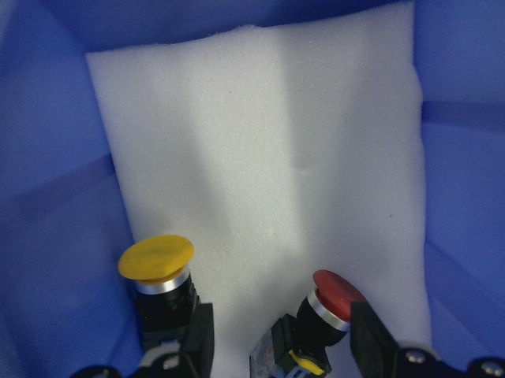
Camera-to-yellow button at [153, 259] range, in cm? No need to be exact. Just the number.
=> 19
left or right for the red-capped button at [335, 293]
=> right
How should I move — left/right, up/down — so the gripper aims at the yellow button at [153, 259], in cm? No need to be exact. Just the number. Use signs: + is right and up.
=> -6, +2
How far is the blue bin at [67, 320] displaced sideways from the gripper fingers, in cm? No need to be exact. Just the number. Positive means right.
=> -8
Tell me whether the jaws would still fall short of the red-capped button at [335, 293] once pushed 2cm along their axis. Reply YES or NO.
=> YES
